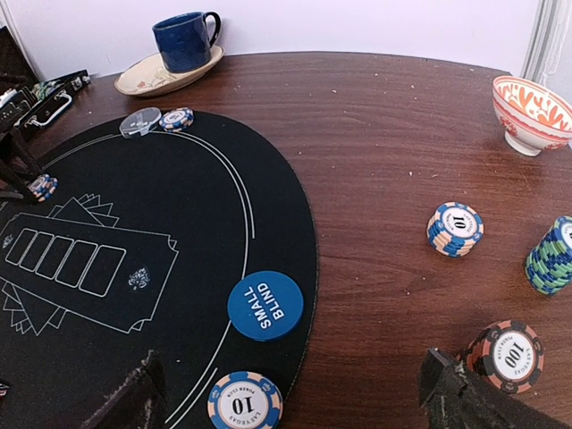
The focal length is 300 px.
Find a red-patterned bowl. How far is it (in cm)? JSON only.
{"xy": [542, 124], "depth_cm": 20.9}
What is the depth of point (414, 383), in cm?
14.8
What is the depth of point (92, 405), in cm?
5.5
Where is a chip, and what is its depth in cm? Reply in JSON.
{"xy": [245, 401], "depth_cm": 14.0}
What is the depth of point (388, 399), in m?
0.14
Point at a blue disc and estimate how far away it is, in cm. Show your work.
Pixel: (264, 307)
Edge pixels: (232, 322), (299, 288)
Size in pixels = sqrt((299 - 232)^2 + (322 - 288)^2) = 75 px
Actual size ≈ 4.8 cm
Distance from the camera = focal length * actual size / size in pixels = 300 * 4.8 / 75 = 19.2 cm
